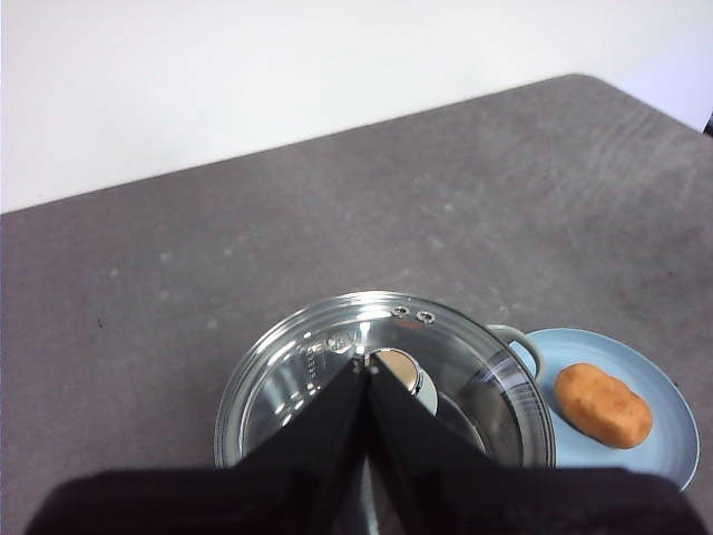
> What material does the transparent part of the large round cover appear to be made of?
It appears to be made of clear glass.
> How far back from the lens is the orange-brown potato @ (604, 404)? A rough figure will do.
47 centimeters
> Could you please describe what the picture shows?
A dark gripper is positioned above a pot with a transparent, metal-rimmed lid on a dark greyish-brown surface, beside a light-blue plate holding an orange-brown, potato-like item.
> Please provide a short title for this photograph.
Covered Pot Beside a Plated Potato
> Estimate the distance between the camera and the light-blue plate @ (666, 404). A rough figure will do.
52 centimeters
